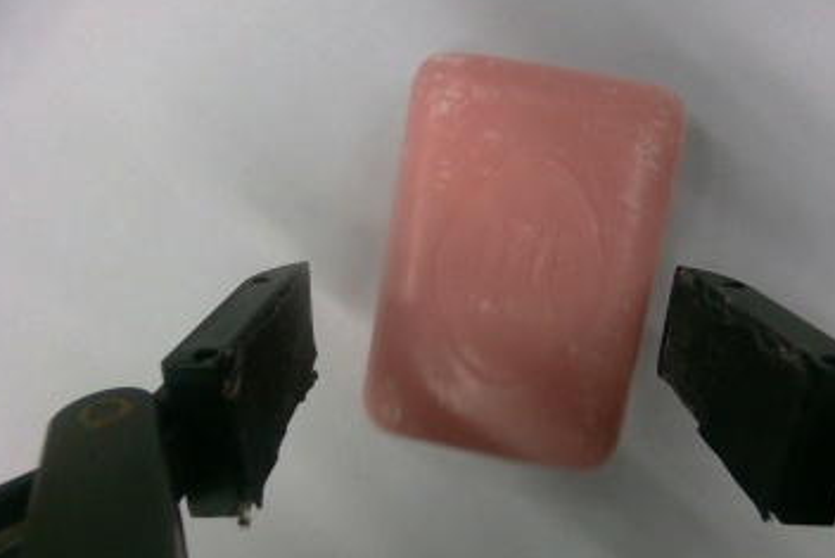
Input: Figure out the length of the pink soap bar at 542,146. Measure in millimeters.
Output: 73 mm
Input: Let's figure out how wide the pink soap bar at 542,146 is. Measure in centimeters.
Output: 5 cm
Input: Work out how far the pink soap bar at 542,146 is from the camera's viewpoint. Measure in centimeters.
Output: 9 cm
